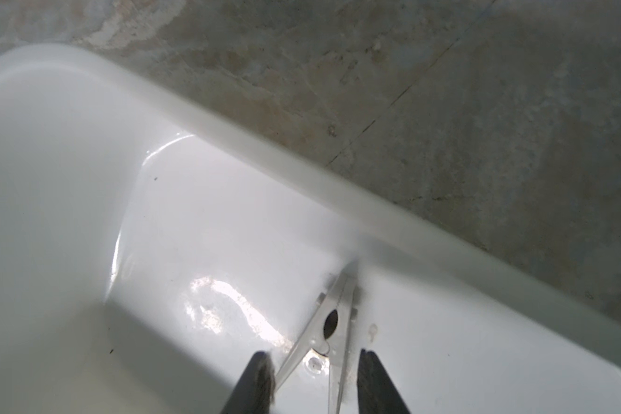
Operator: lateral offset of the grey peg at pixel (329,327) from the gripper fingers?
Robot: Right: 0.8 centimetres.
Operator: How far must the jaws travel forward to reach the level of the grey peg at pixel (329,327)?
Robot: 2.8 centimetres.
